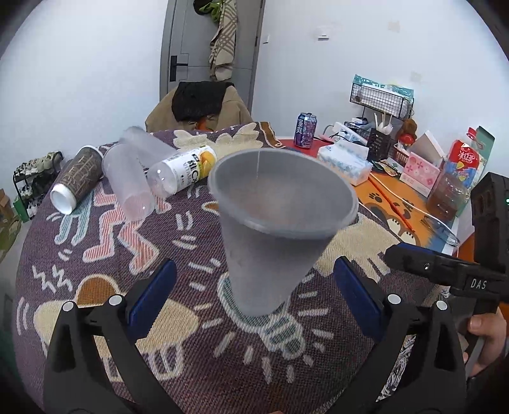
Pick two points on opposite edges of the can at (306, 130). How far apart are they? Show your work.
Real size ≈ 6.5 cm
Edges: (295, 128), (315, 132)
Apparent size = √((315 − 295)² + (132 − 128)²) = 20 px
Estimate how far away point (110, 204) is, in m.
0.29
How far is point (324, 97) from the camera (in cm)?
103.1
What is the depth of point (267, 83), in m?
1.50
